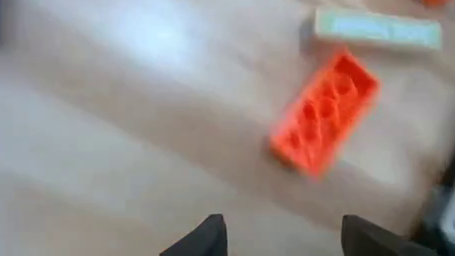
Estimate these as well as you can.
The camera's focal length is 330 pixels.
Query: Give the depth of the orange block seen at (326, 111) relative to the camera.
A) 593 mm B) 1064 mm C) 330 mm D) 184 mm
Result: D)
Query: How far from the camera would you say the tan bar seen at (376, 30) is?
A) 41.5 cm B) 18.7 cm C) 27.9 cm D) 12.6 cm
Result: B)
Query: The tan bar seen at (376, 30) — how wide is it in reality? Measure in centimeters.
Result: 1.9 cm.
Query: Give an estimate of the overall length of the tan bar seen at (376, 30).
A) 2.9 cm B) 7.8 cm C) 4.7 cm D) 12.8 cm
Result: B)
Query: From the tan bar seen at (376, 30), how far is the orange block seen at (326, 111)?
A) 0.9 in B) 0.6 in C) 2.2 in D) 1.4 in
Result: C)
